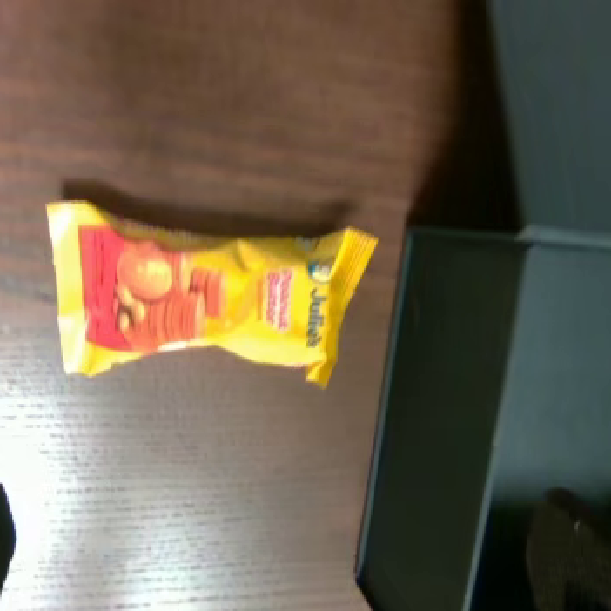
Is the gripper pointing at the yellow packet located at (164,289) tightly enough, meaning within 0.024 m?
No
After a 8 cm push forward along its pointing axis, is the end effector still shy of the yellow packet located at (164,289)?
Yes
